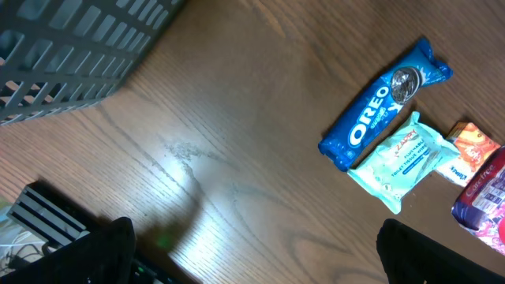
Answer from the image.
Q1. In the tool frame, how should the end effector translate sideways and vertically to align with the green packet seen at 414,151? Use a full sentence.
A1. It's 20.4 centimetres right and 8.0 centimetres down in the gripper's frame.

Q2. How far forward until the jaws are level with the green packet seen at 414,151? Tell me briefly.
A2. Roughly 21.6 centimetres ahead of the tips.

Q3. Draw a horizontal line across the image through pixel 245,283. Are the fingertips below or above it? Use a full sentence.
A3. In the image, the fingertips are above pixel 245,283.

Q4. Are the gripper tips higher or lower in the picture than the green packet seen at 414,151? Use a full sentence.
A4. In the picture, the gripper tips appear lower than the green packet seen at 414,151.

